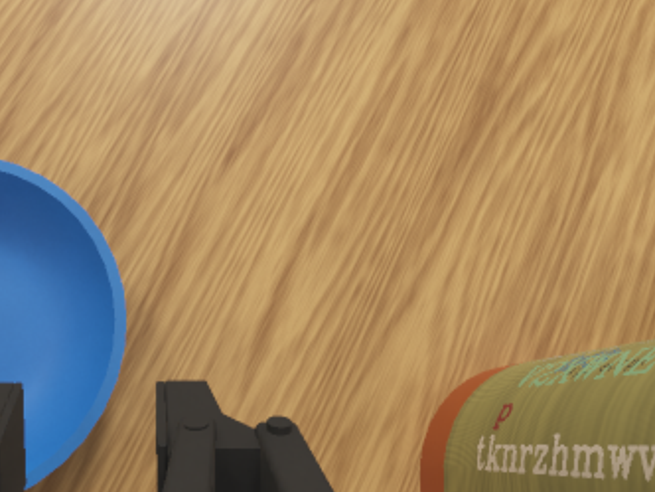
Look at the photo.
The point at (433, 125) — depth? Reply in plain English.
Maybe 10.3 inches.
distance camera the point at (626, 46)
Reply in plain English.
About 11.5 inches from the camera.
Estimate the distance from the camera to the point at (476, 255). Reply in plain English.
Looks like 10.0 inches.
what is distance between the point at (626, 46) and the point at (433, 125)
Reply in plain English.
Looks like 3.1 inches.
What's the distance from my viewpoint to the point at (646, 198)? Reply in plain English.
Looks like 10.9 inches.
